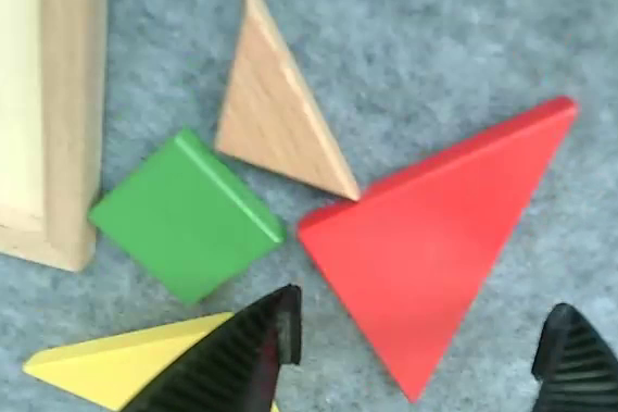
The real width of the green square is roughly 3.5 cm.
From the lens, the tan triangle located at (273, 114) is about 10.5 cm away.
